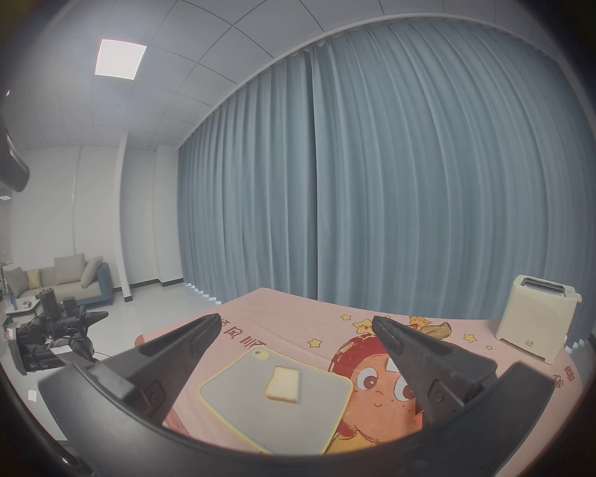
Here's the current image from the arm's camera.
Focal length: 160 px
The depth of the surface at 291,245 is 4.1 ft.
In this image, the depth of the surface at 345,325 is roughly 1.4 ft.
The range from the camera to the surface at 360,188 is 3.1 ft.
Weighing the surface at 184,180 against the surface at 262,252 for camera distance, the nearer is the surface at 262,252.
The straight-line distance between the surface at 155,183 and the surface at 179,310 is 8.0 ft.
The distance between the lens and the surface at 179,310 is 6.2 ft.
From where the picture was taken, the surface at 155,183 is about 7.9 ft away.
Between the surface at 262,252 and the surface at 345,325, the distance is 3.8 ft.
